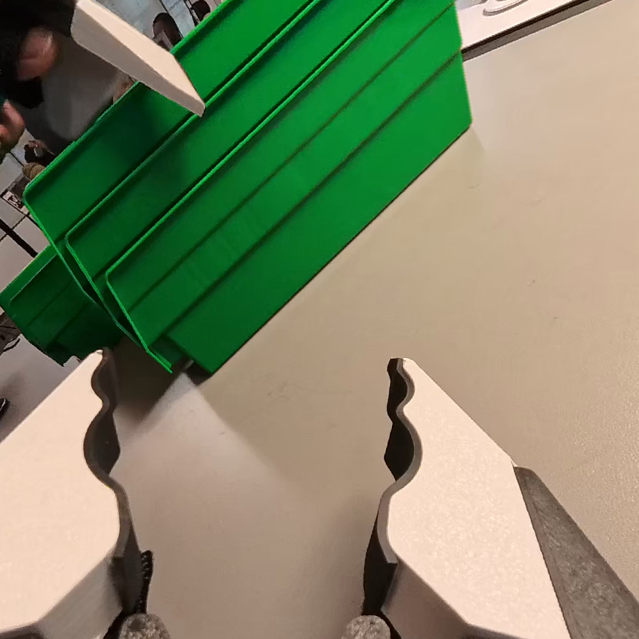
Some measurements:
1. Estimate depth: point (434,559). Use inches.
2.7 in.
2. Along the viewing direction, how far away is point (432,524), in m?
0.075 m.
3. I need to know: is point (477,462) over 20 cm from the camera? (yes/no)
No.
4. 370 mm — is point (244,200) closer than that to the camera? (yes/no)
Yes.
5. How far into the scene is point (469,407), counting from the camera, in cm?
18.5 cm.
